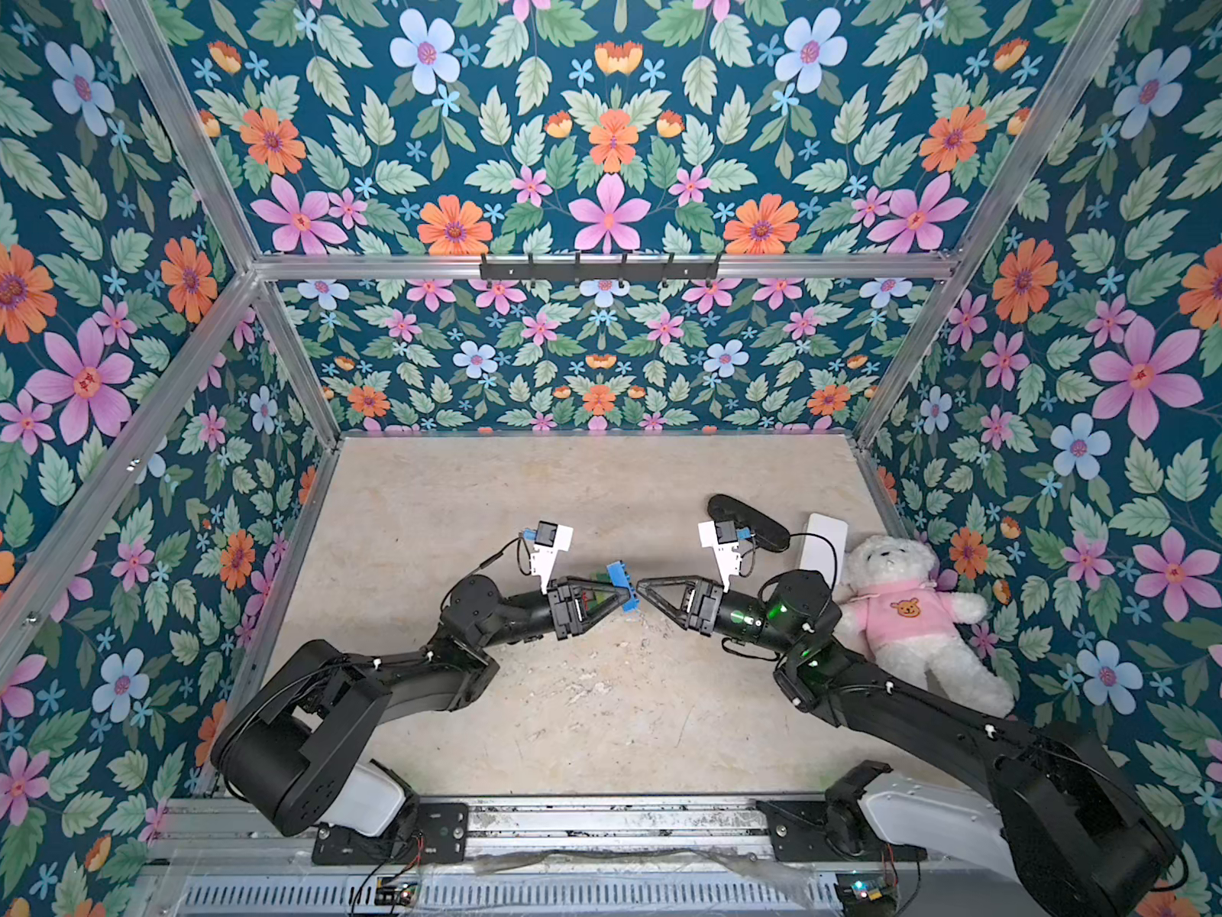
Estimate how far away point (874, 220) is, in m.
0.904
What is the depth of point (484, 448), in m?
1.207
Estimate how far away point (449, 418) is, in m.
1.236
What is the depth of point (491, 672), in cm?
69.0
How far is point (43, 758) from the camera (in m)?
0.605
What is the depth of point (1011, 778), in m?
0.432
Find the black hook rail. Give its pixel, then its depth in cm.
(532, 271), 93.7 cm
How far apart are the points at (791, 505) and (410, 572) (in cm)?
74.2
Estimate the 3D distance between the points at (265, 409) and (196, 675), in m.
0.465
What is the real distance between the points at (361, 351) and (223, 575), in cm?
47.5
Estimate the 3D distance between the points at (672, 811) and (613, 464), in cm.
64.0
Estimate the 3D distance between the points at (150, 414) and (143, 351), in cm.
9.7
